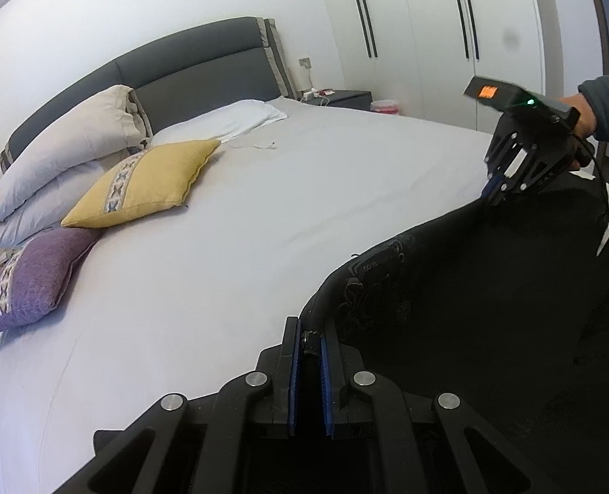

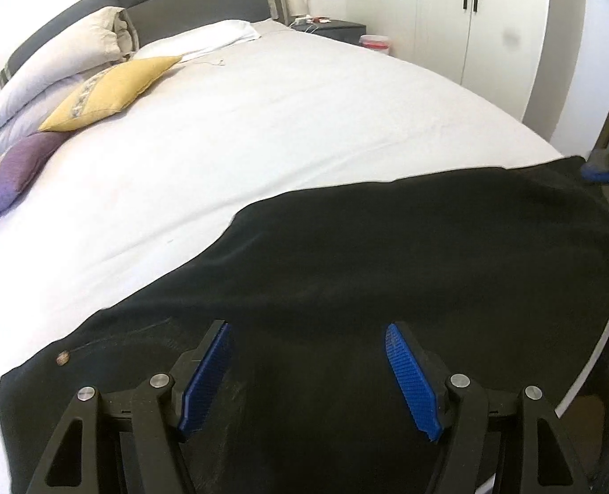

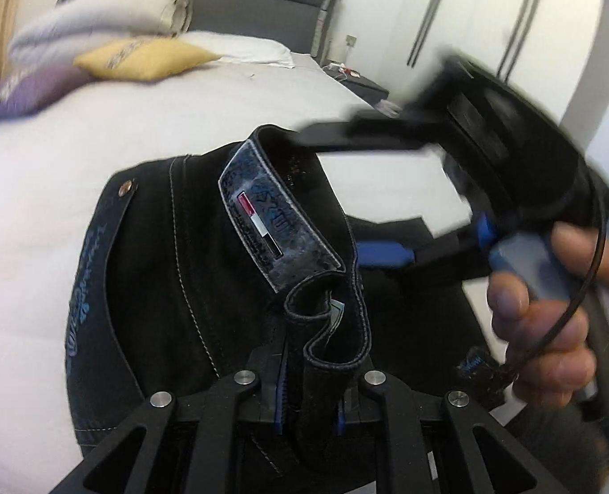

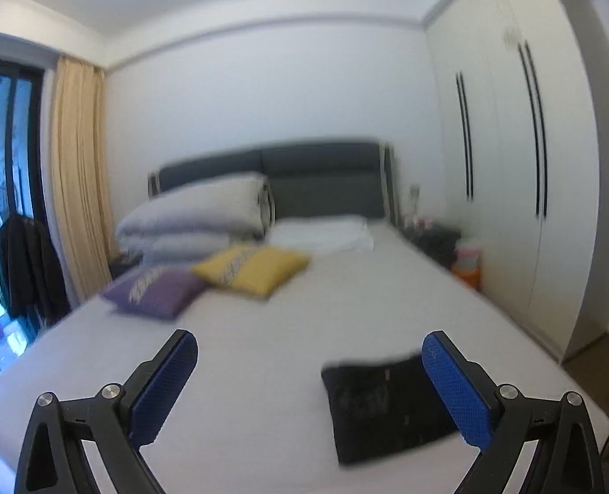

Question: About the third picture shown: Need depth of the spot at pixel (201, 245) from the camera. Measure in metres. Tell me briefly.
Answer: 0.14 m or so.

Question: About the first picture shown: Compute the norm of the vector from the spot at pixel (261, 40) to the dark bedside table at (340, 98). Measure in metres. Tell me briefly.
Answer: 0.71 m or so.

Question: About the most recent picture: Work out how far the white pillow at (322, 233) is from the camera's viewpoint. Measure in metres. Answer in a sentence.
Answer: I'd say 1.85 m.

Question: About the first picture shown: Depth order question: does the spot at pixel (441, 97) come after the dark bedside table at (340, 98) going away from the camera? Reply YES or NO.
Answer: NO

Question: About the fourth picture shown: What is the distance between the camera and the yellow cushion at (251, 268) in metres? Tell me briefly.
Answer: About 1.18 m from the camera.

